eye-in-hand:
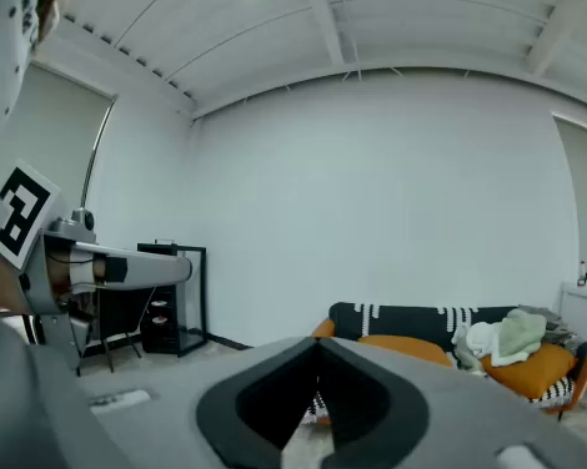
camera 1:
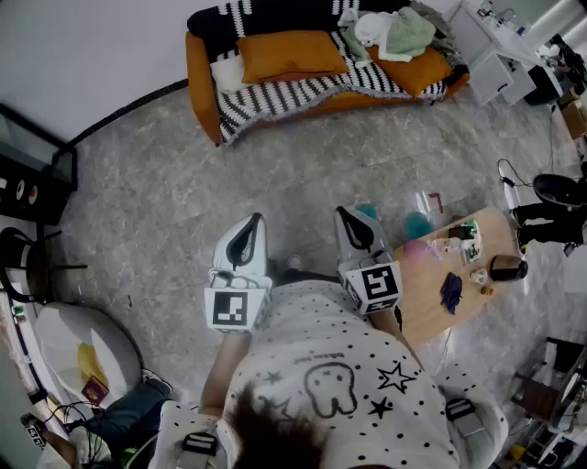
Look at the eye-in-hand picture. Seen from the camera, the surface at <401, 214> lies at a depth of 1.22 m.
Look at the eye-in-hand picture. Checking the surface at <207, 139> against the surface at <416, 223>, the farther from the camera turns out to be the surface at <207, 139>.
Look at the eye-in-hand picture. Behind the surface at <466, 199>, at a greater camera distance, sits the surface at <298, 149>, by 0.60 m.
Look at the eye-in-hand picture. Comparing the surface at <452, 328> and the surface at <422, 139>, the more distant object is the surface at <422, 139>.
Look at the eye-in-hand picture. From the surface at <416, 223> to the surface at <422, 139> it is 0.71 m.
